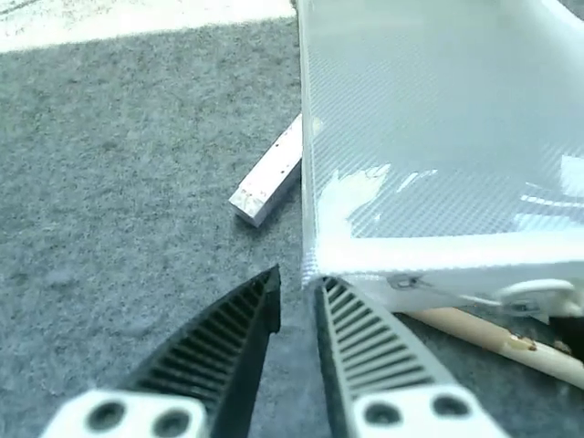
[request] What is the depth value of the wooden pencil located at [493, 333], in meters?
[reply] ~0.163 meters
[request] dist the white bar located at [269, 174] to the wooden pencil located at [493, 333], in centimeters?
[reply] ~11.6 centimeters
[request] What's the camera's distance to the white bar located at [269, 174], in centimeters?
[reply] ~19.4 centimeters
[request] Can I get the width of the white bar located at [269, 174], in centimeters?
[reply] ~2.0 centimeters
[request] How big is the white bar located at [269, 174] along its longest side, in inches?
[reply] ~1.8 inches
